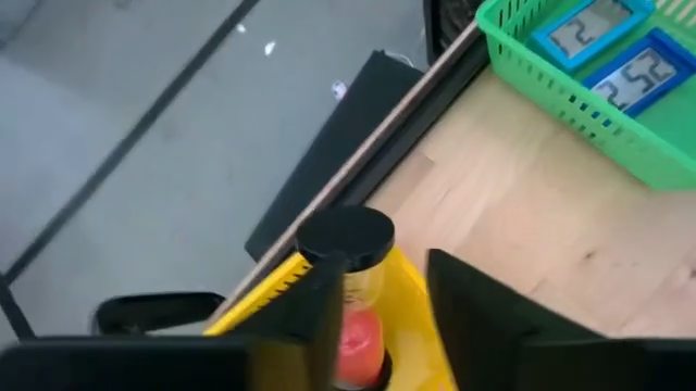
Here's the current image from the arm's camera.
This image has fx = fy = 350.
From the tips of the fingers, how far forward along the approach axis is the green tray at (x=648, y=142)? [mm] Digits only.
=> 68
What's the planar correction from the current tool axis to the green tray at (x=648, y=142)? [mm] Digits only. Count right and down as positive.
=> 130, -24
